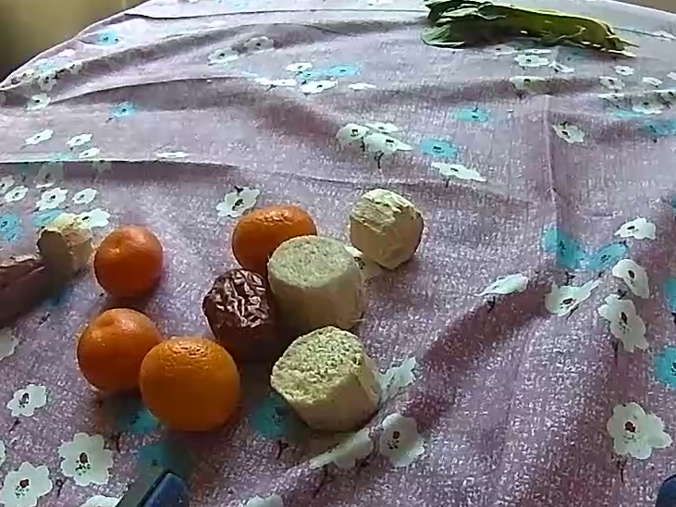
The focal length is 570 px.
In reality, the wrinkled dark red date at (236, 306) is 25 mm wide.
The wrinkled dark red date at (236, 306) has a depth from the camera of 199 mm.
